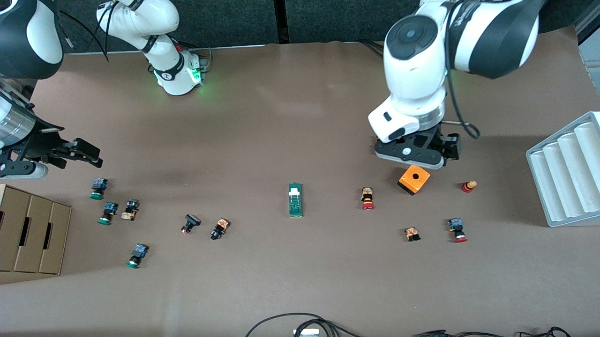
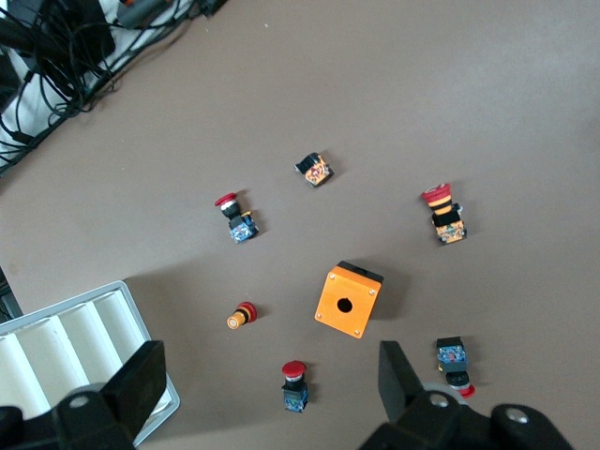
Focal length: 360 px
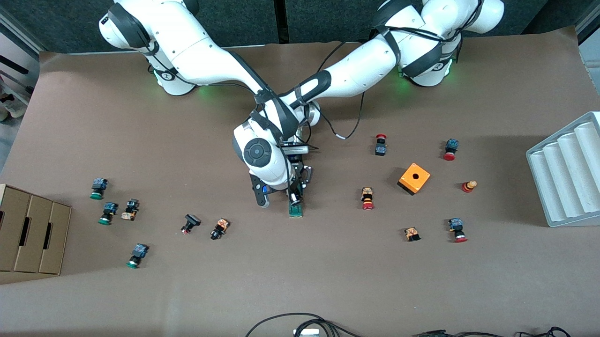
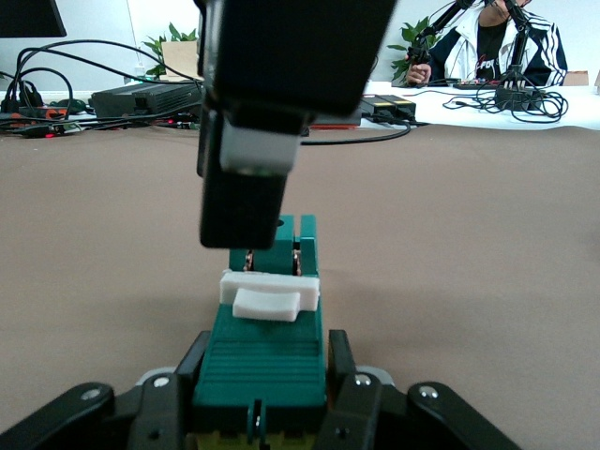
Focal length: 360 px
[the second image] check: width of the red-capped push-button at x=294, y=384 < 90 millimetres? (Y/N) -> Y
